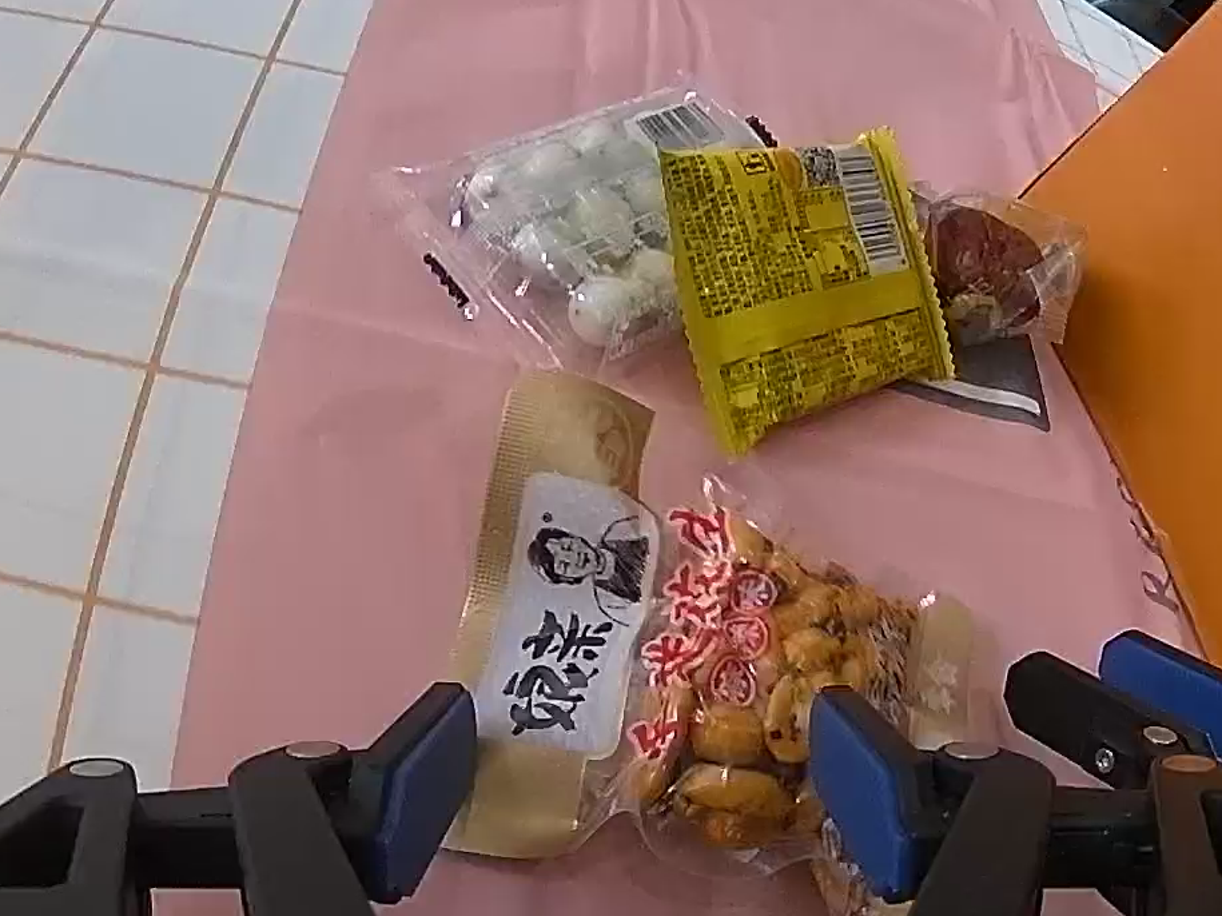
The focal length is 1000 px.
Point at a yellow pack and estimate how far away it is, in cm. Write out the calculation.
Location: (807, 289)
Opposite edges: (767, 149), (835, 404)
Apparent span = sqrt((835 - 767)^2 + (404 - 149)^2) = 264 px
True span: about 6.2 cm
Distance = focal length * true span / apparent span = 1000 * 6.2 / 264 = 23.5 cm
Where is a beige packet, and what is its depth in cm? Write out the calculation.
Location: (561, 578)
Opposite edges: (465, 604), (638, 634)
Apparent span = sqrt((638 - 465)^2 + (634 - 604)^2) = 176 px
True span: about 3.2 cm
Distance = focal length * true span / apparent span = 1000 * 3.2 / 176 = 18.2 cm
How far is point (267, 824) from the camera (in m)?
0.09
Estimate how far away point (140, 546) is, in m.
0.16
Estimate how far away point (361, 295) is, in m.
0.20
